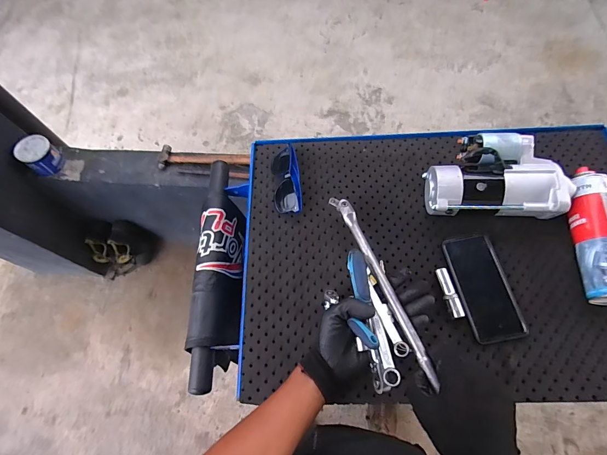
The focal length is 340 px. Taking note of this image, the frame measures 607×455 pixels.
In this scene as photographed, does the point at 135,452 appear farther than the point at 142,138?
No

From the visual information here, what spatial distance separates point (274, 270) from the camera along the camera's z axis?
55.8 centimetres

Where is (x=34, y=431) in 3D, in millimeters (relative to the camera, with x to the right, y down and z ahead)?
(-1074, 813, 1340)

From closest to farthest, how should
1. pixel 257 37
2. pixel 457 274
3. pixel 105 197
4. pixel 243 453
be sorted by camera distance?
1. pixel 243 453
2. pixel 457 274
3. pixel 105 197
4. pixel 257 37

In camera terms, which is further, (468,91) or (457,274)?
(468,91)

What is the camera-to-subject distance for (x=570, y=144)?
63.8 centimetres

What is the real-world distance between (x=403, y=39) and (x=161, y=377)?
93.30 inches

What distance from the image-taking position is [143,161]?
1.21 meters

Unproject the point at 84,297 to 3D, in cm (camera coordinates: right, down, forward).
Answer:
(-102.1, 32.6, 156.8)

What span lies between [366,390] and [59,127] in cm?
239.5

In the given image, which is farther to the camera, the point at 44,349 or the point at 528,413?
the point at 44,349

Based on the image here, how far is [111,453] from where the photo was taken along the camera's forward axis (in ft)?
4.29

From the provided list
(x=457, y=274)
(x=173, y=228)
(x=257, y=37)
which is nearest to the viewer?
(x=457, y=274)

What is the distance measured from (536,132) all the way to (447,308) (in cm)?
40.7

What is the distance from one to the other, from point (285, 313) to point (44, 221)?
129.4 cm

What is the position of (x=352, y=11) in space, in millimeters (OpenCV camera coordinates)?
(350, -1538, 2387)

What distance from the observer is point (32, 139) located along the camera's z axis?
114.1 centimetres

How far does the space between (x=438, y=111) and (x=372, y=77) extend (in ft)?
1.52

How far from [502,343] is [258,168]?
505 mm

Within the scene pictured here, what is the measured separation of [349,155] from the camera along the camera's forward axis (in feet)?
2.13

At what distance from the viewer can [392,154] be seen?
648 millimetres

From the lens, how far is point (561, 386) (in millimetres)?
476

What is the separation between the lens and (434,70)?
6.877ft
